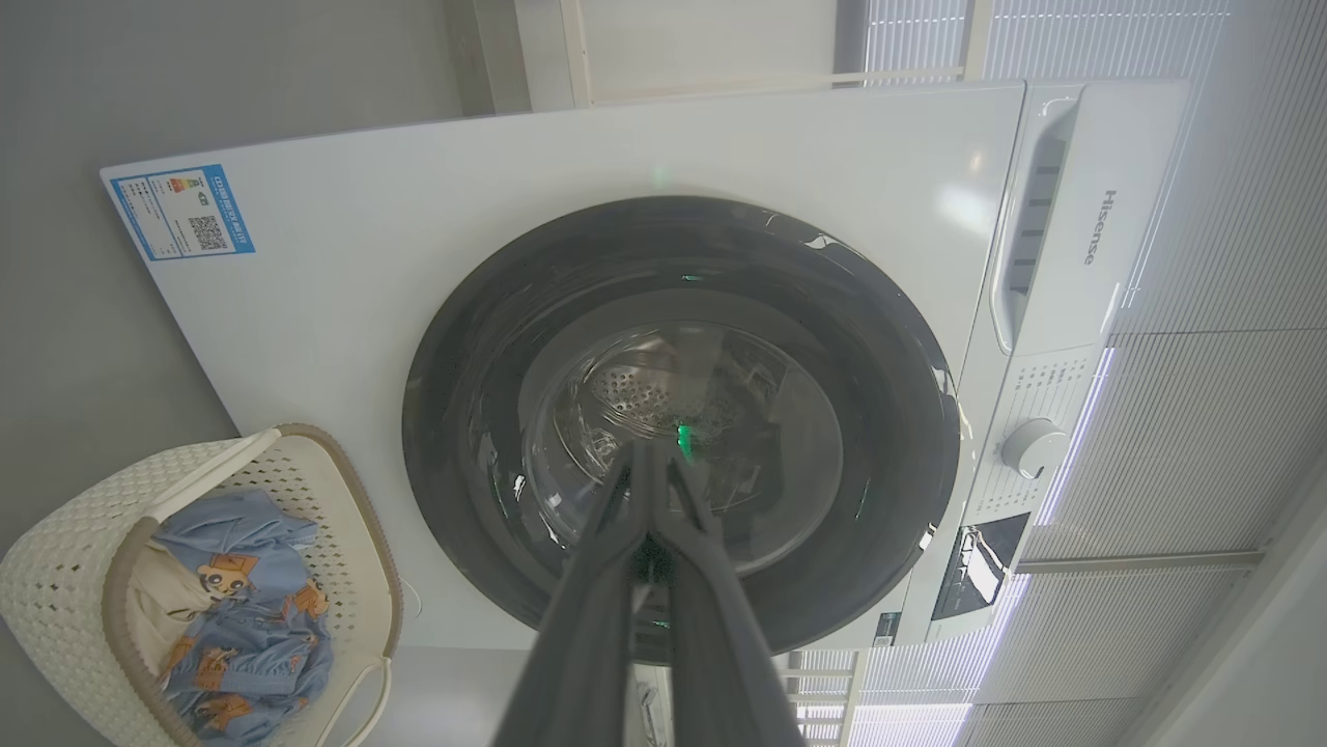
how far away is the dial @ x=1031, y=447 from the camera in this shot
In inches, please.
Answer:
17.8 in
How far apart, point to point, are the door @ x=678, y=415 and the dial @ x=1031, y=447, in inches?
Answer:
12.6 in
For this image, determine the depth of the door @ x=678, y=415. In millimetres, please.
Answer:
501 mm
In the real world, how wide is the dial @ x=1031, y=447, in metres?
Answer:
0.050 m
